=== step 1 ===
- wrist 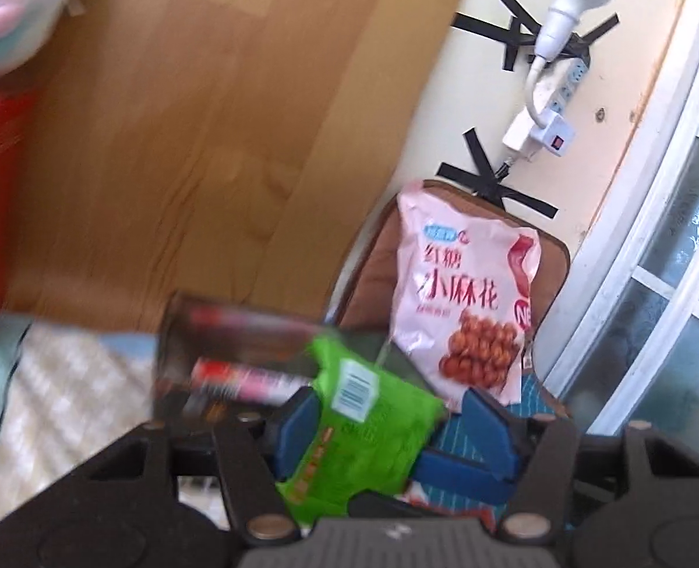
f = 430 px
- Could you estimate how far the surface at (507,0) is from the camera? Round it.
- 40 centimeters
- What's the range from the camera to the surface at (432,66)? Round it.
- 39 centimeters
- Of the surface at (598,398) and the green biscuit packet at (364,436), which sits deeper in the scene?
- The surface at (598,398)
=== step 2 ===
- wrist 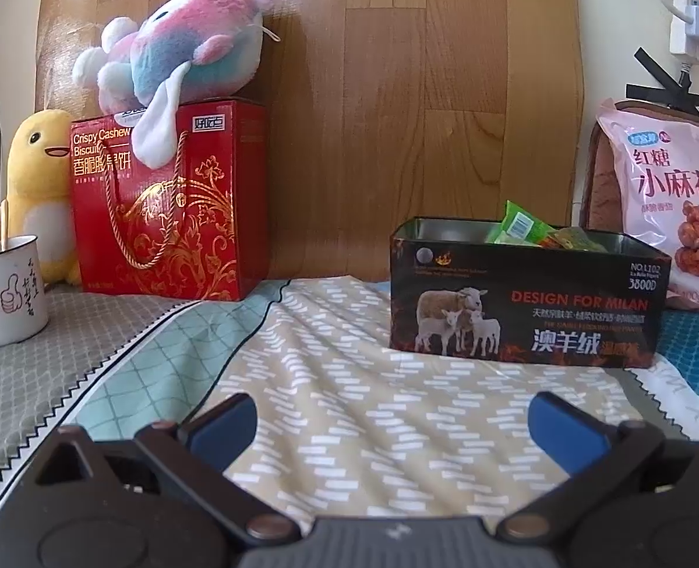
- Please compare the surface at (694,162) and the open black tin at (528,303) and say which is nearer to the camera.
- The open black tin at (528,303)
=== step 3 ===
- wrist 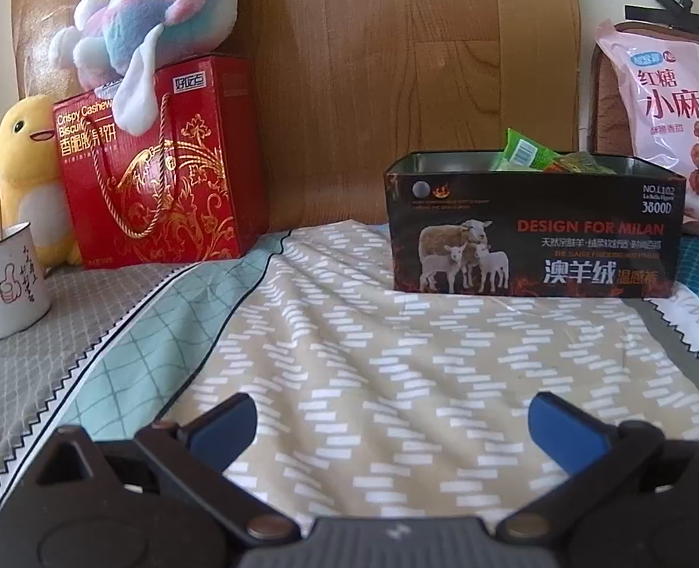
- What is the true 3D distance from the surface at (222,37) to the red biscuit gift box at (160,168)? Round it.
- 14 centimeters
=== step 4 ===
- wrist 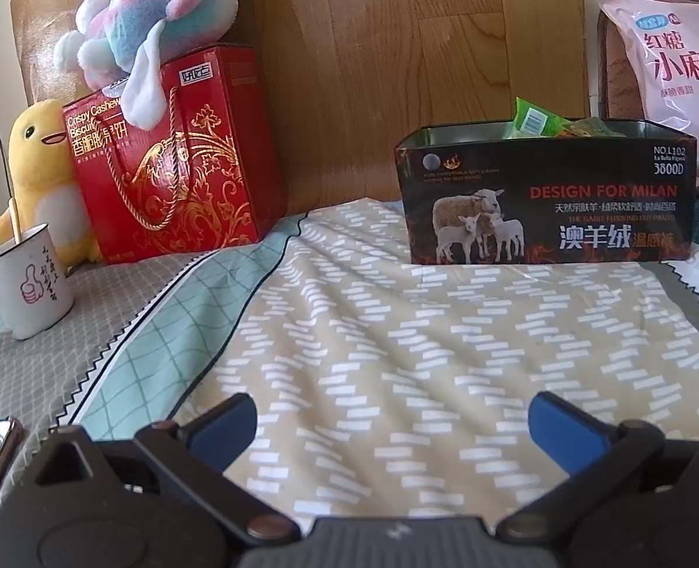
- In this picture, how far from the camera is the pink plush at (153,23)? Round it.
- 29 centimeters
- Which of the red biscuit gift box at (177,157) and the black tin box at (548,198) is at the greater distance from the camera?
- The red biscuit gift box
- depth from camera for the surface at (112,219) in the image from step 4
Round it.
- 42 centimeters
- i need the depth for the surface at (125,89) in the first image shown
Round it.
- 30 centimeters
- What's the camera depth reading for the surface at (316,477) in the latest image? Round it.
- 15 centimeters
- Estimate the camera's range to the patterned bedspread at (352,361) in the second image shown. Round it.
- 28 centimeters
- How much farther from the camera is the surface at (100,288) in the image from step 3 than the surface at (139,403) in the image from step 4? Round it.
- 17 centimeters
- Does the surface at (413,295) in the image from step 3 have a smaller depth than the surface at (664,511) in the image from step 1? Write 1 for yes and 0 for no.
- 0
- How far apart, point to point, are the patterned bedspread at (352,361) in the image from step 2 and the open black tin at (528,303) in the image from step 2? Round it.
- 12 centimeters
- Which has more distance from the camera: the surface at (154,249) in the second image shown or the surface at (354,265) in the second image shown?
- The surface at (354,265) in the second image shown
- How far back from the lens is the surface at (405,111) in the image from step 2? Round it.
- 43 centimeters
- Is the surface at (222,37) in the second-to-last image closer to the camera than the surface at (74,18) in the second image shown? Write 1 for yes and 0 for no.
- 1
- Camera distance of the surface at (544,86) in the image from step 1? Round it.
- 44 centimeters
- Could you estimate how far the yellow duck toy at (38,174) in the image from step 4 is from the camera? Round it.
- 38 centimeters
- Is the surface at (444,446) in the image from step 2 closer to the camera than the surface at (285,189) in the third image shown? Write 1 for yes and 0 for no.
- 1
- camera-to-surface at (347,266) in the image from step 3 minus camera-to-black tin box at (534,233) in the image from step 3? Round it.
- 9 centimeters
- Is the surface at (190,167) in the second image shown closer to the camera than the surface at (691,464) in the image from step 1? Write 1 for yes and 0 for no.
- 0
